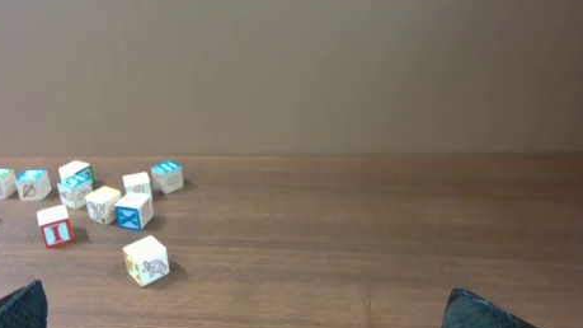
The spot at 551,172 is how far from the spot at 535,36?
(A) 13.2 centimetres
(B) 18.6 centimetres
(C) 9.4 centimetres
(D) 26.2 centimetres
B
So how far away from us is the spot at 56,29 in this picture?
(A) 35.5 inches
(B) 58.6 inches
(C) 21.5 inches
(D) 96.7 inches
C
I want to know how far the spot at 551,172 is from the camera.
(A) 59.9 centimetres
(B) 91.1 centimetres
A
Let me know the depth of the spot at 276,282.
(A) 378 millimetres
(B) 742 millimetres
A
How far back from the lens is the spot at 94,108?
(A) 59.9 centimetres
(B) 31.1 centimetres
A
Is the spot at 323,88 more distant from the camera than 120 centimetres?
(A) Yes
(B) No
B
